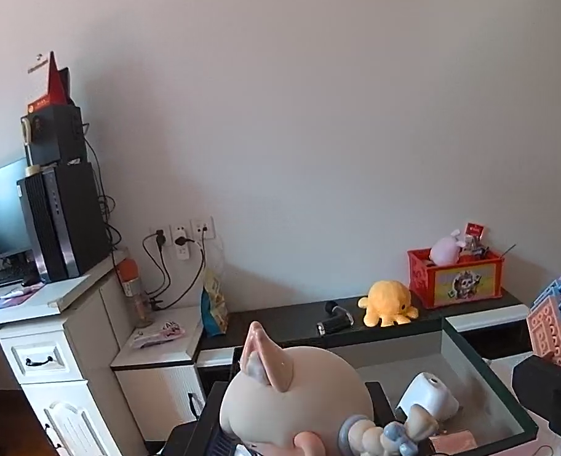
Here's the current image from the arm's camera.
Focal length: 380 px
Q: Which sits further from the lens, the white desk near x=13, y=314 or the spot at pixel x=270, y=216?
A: spot at pixel x=270, y=216
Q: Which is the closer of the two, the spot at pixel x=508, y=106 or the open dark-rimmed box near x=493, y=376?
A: open dark-rimmed box near x=493, y=376
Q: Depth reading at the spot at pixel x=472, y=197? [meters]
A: 1.40
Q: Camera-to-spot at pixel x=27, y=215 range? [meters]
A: 1.04
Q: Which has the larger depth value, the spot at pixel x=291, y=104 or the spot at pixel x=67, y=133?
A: spot at pixel x=291, y=104
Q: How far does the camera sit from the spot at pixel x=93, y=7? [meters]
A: 1.26
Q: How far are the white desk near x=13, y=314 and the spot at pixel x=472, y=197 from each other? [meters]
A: 1.69
